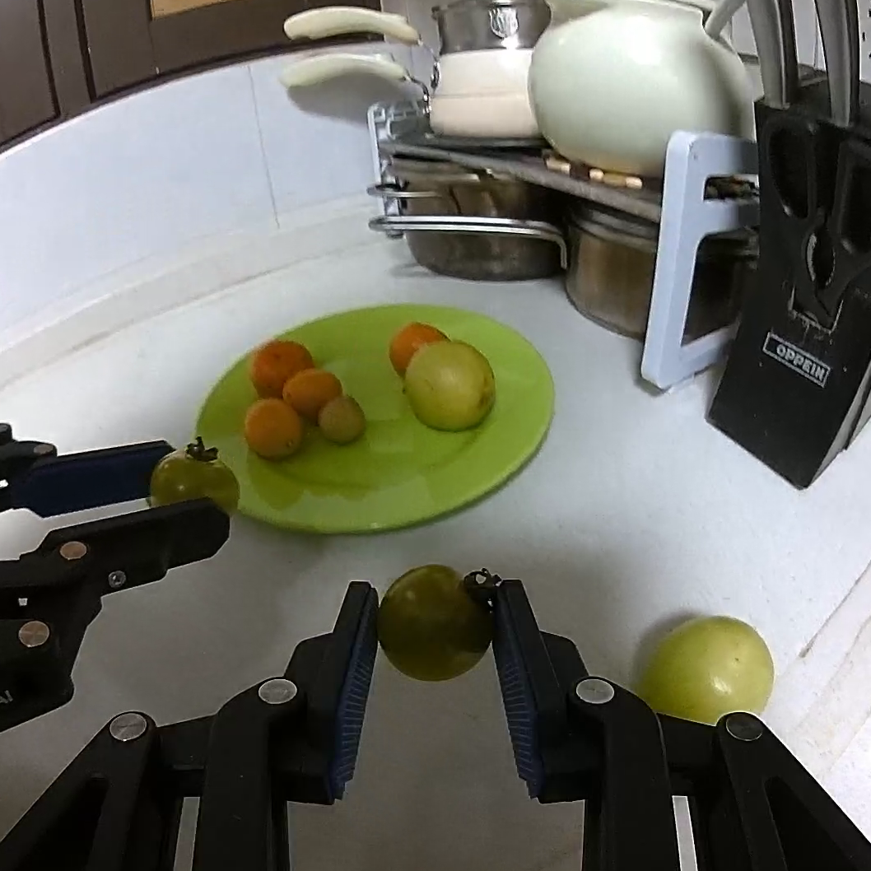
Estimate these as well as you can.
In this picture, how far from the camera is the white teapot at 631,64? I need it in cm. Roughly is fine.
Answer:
20 cm
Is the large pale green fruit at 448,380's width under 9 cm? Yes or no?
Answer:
yes
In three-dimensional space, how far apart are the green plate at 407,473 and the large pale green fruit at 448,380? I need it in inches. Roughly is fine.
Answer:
2 in
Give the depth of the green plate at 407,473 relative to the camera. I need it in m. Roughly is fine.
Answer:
0.27 m
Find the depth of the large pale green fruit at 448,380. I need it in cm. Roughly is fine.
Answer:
26 cm
